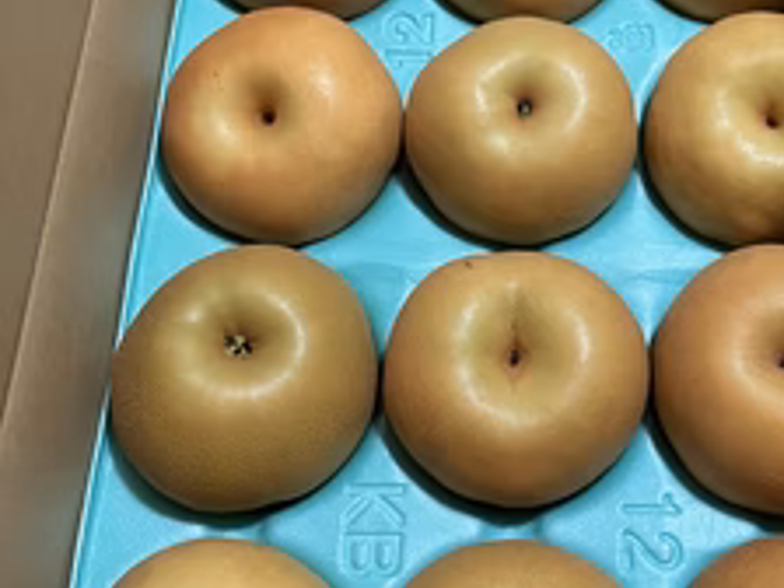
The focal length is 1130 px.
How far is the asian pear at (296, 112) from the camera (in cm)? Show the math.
Endpoints: (160, 126), (401, 126)
Actual size ≈ 9.8 cm
Size in the image = 401 − 160 = 241 px
Distance from the camera = focal length × actual size / size in the image = 1130 × 9.8 / 241 = 46.0 cm
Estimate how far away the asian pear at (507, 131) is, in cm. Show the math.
Endpoints: (404, 130), (638, 130)
Actual size ≈ 9.6 cm
Size in the image = 638 − 404 = 234 px
Distance from the camera = focal length × actual size / size in the image = 1130 × 9.6 / 234 = 46.4 cm
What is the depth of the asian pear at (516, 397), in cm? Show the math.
Endpoints: (382, 380), (648, 380)
Actual size ≈ 9.5 cm
Size in the image = 648 − 382 = 266 px
Distance from the camera = focal length × actual size / size in the image = 1130 × 9.5 / 266 = 40.4 cm
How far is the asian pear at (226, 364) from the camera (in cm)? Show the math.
Endpoints: (240, 246), (240, 515)
Actual size ≈ 9.9 cm
Size in the image = 515 − 246 = 269 px
Distance from the camera = focal length × actual size / size in the image = 1130 × 9.9 / 269 = 41.6 cm
